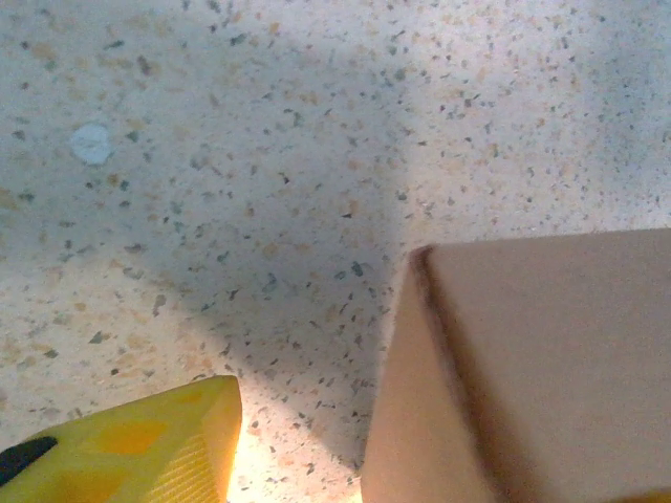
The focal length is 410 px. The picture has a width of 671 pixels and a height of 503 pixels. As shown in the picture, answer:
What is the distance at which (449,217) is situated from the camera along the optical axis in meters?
0.136

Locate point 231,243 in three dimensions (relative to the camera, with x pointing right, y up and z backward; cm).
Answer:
(-2.5, 0.2, -10.0)

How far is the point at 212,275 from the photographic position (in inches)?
3.87

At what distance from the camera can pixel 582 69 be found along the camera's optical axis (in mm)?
164

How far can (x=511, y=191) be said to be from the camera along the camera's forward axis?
151mm

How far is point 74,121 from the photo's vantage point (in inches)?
3.16

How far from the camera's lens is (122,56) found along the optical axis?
0.083 m

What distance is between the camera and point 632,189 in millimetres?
197

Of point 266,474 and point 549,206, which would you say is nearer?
point 266,474

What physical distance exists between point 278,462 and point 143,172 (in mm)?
85

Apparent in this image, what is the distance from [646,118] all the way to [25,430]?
0.858ft

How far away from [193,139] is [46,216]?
0.109 feet

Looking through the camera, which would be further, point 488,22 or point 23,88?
point 488,22

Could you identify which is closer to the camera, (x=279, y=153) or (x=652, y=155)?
(x=279, y=153)

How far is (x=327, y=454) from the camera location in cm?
12.3

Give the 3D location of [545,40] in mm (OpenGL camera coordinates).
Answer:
(78, 78, -150)

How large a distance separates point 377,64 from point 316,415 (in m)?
0.102

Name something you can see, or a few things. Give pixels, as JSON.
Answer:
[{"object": "box", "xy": [536, 367]}]
